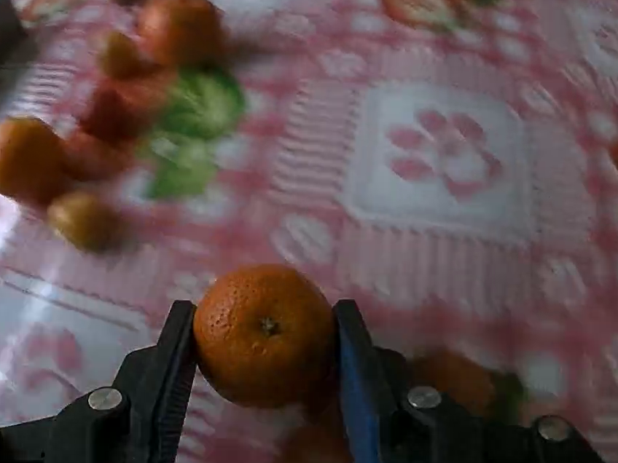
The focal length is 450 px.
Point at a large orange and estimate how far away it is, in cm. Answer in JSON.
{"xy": [263, 323], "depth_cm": 9.6}
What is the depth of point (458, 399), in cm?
11.8
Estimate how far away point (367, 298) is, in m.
0.141
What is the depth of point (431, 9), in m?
0.223
